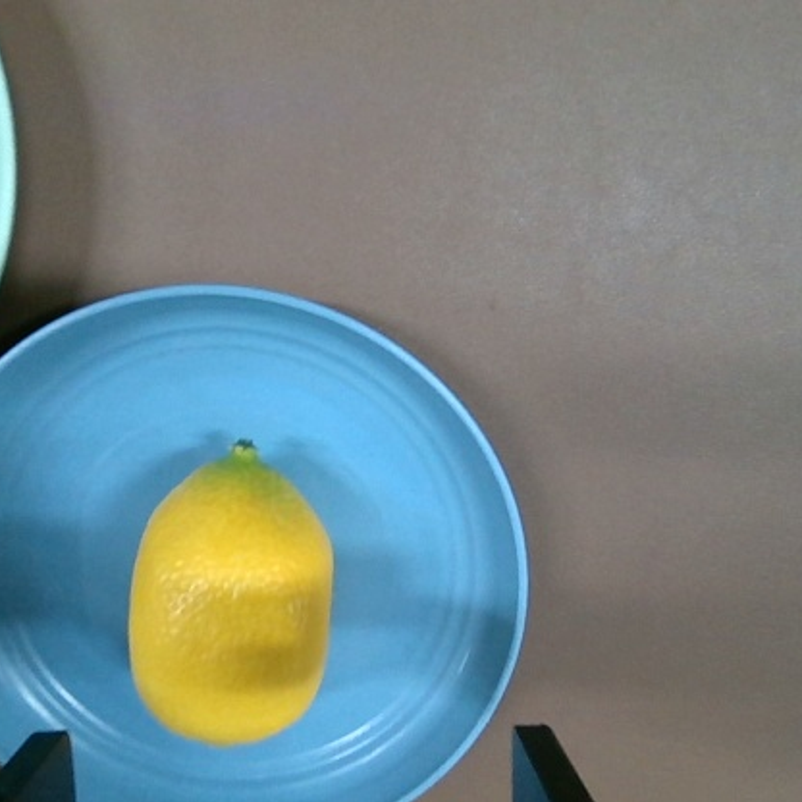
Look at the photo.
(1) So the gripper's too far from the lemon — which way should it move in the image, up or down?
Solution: up
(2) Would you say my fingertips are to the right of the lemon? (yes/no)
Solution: yes
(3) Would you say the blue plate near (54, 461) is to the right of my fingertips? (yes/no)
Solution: no
